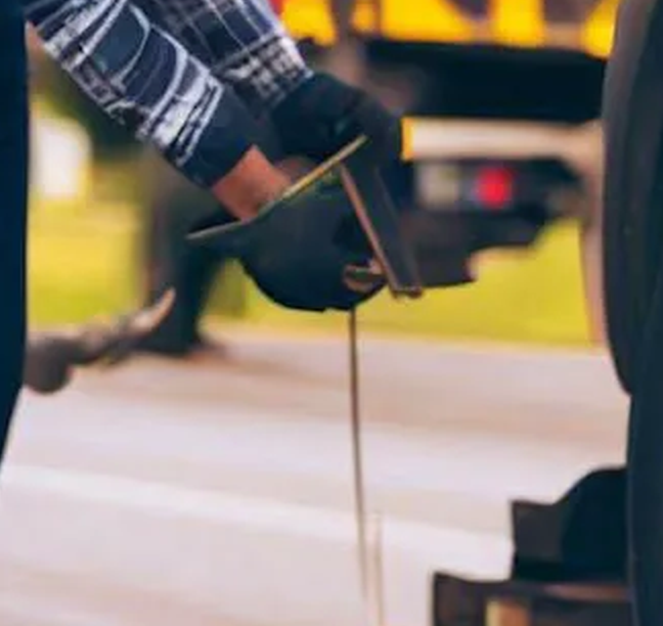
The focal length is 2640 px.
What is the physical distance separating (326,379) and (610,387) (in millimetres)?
1343

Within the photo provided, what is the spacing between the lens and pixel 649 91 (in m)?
3.06

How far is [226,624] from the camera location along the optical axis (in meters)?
4.80

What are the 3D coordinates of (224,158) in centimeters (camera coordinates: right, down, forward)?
(-13, -19, 320)

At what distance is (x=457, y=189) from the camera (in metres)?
9.27

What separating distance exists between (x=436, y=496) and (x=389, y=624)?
1.83m

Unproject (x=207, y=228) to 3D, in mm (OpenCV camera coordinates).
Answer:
(-155, -106, 3315)

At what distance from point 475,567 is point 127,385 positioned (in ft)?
14.0

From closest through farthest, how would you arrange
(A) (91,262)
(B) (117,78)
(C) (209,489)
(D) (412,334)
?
1. (B) (117,78)
2. (C) (209,489)
3. (D) (412,334)
4. (A) (91,262)

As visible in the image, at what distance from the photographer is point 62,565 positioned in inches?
216

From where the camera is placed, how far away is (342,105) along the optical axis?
338 cm

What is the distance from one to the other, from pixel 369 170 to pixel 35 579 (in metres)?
2.23

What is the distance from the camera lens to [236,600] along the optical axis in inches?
199

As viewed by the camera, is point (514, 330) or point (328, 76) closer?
point (328, 76)

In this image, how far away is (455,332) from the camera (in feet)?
38.4

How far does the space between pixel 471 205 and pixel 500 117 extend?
38 centimetres

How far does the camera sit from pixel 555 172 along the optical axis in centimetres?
948

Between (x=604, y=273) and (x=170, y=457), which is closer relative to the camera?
(x=604, y=273)

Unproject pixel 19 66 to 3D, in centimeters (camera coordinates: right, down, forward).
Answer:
(-44, -35, 373)

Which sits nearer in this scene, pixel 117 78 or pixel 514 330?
pixel 117 78

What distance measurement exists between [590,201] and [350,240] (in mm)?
6372

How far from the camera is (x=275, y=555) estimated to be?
5.57 meters

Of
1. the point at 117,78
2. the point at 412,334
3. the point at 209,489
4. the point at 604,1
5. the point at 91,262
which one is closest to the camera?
the point at 117,78
